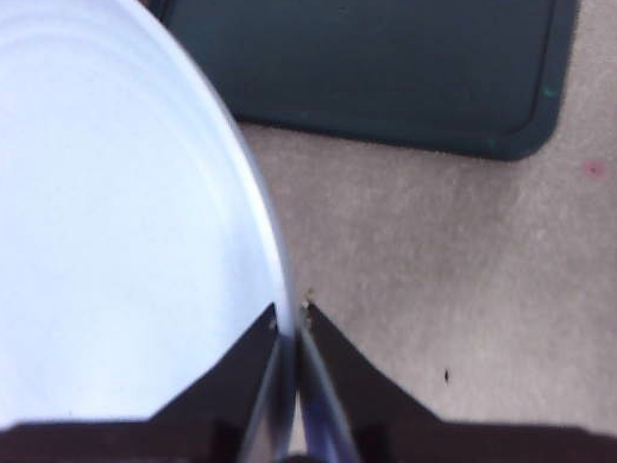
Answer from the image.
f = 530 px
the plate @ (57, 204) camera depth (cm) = 17.4
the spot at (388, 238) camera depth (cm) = 30.9
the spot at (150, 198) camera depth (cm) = 15.8
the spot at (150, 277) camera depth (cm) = 16.7
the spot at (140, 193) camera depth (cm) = 15.9
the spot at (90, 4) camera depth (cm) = 14.1
